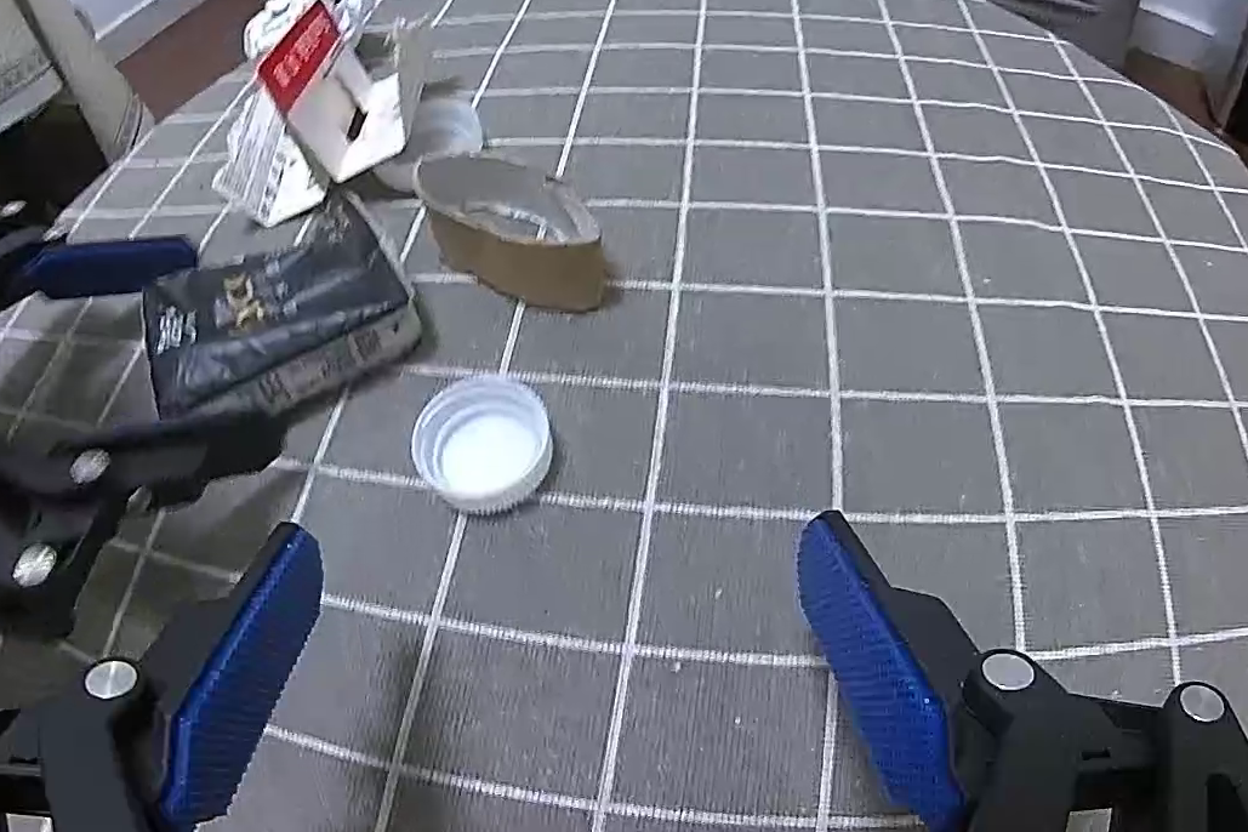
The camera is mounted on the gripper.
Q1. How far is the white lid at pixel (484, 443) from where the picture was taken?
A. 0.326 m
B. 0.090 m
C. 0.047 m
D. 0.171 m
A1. D

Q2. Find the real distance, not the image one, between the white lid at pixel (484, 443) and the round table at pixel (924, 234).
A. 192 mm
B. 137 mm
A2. B

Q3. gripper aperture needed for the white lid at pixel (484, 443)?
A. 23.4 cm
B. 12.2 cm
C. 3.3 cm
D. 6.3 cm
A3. C

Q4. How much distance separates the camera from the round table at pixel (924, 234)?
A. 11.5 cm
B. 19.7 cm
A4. B

